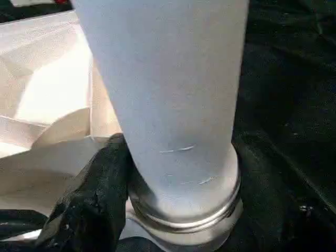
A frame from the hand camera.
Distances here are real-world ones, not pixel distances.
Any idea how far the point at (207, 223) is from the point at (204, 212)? 0.2 in
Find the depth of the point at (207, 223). 3.5 in
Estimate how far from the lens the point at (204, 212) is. 3.4 in
